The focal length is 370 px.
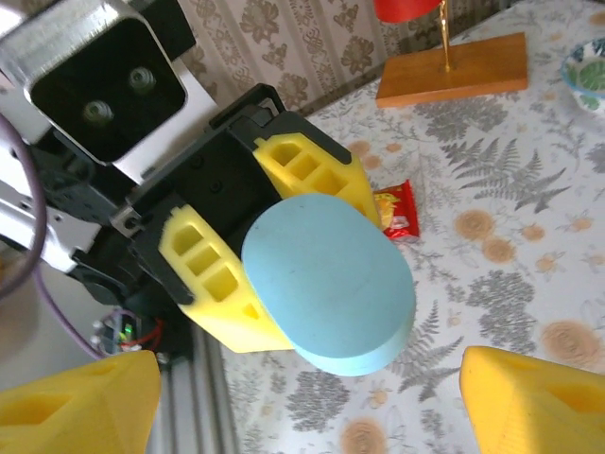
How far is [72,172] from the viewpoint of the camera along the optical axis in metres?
0.243

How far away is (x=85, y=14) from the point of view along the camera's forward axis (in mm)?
105

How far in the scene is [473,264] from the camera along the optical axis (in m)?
0.380

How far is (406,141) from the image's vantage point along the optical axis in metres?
0.528

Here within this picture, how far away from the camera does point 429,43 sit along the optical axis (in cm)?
72.7

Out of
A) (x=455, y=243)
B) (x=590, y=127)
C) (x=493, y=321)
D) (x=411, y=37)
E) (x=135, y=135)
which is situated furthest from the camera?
(x=411, y=37)

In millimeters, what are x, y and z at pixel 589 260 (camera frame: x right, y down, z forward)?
(265, 32, 340)

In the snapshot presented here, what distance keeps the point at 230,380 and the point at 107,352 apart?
0.202 m

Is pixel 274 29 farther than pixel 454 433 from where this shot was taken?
Yes

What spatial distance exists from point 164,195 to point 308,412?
279 mm

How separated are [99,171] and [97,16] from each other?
0.169 meters

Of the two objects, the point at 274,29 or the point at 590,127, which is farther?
the point at 274,29

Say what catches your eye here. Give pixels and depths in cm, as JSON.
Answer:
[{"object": "red wrapper", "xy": [396, 211], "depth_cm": 43.5}]

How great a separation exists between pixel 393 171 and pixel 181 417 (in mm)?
393

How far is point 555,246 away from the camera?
359 millimetres

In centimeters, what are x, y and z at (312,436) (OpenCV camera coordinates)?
(0.7, 19.2, 33.6)

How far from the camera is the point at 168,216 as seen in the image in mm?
142

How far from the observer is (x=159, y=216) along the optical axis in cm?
14.4
